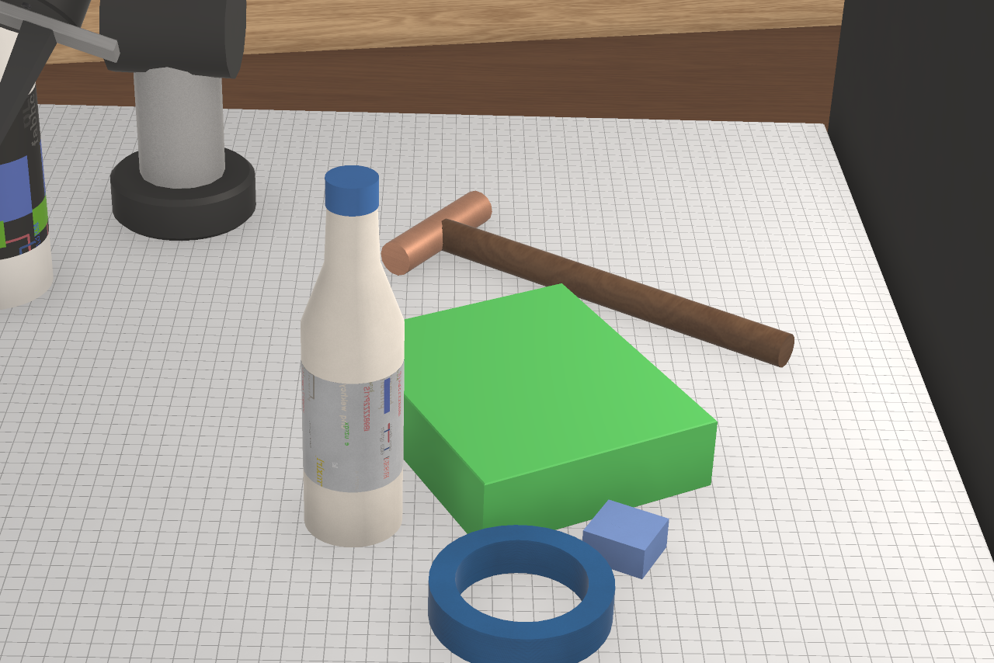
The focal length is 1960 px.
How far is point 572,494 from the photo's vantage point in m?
1.186

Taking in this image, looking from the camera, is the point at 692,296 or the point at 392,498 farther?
the point at 692,296

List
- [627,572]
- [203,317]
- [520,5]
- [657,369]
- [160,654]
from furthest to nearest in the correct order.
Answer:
[520,5]
[203,317]
[657,369]
[627,572]
[160,654]

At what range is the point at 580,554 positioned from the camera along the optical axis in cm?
113.3

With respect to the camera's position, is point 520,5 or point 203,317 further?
point 520,5

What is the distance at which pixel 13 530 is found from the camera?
3.857ft

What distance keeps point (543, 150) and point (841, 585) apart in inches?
24.36

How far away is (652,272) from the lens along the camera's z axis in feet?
4.878

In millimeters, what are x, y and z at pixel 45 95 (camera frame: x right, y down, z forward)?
(-788, -413, 3417)

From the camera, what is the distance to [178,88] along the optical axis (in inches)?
57.61

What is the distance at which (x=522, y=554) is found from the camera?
1.149 m

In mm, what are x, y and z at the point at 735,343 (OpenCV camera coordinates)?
(167, 8, 1372)

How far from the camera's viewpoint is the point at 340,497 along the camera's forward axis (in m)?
1.154

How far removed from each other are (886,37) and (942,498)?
1.460ft

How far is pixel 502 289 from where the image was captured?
145.5 cm

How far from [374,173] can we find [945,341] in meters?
0.455

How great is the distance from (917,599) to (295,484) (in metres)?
0.386
